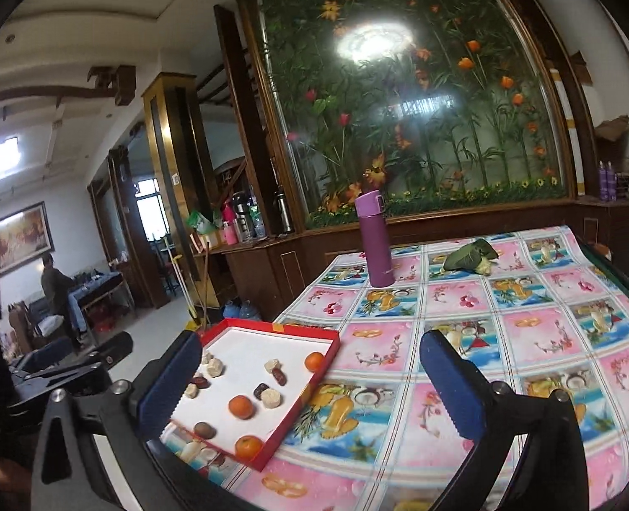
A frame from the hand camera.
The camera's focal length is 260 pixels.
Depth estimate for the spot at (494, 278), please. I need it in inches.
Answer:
Its depth is about 18.8 inches.
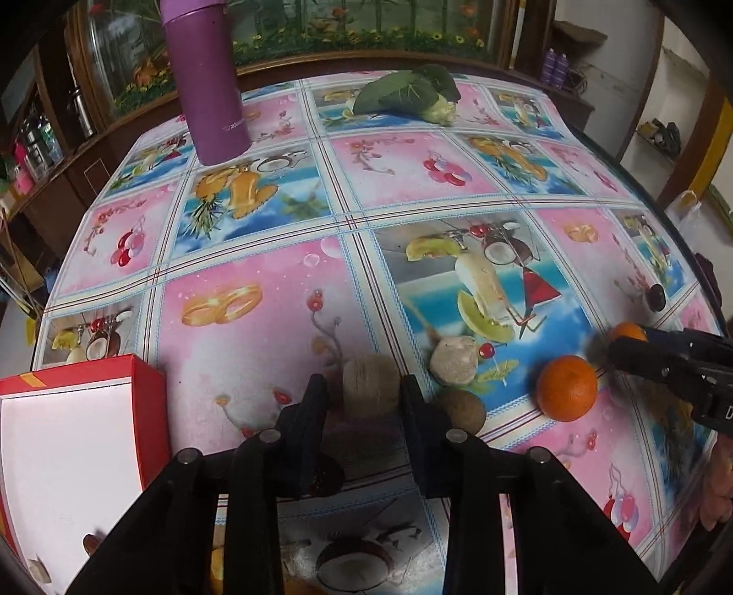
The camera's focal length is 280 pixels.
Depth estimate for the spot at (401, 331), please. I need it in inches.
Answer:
Its depth is about 5.7 inches.
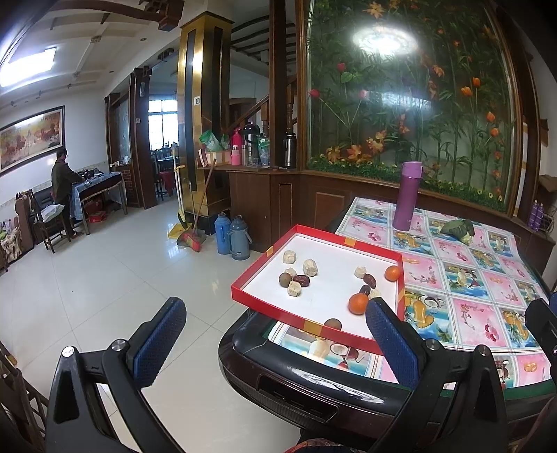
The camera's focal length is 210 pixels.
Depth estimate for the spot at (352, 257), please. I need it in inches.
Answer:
Its depth is about 17.9 inches.
